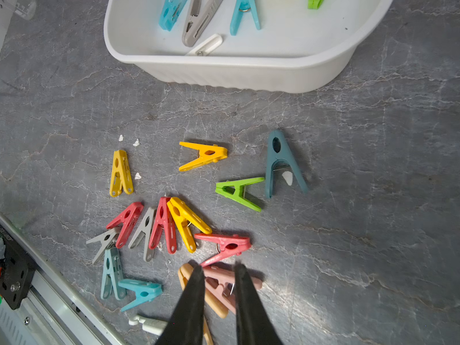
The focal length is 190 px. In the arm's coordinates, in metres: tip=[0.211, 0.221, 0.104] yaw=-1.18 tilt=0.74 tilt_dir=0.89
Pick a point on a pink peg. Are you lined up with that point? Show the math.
Pink peg: pixel (222, 284)
Spot straight below the gripper: (257, 243)
Error right in the picture ≈ -0.029 m
Error up in the picture ≈ -0.034 m
Picture right, in the arm's axes = (cos(yaw), sin(yaw)) = (cos(-1.18), sin(-1.18)) = (0.381, -0.925)
Picture up, in the arm's axes = (-sin(yaw), cos(yaw)) = (0.925, 0.381)
Move = error right × picture right + error up × picture up = -0.029 × (0.381, -0.925) + (-0.034) × (0.925, 0.381) = (-0.042, 0.014) m
New position = tip + move = (0.211, 0.221) + (-0.042, 0.014) = (0.169, 0.235) m
Length of the move = √((-0.042)² + 0.014²) = 0.044 m
Lined up (within 0.02 m)? 0.044 ≥ 0.02, so no
